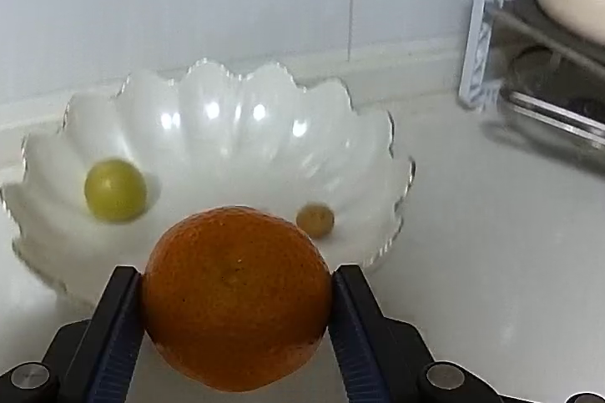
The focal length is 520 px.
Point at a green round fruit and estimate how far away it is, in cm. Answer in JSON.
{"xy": [114, 185], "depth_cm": 37.2}
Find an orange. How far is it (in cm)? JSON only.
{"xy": [235, 287], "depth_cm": 10.3}
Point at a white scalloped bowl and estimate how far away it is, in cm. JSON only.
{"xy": [212, 136], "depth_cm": 45.8}
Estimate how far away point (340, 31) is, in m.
0.498
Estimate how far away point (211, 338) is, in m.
0.100
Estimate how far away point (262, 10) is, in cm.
46.8
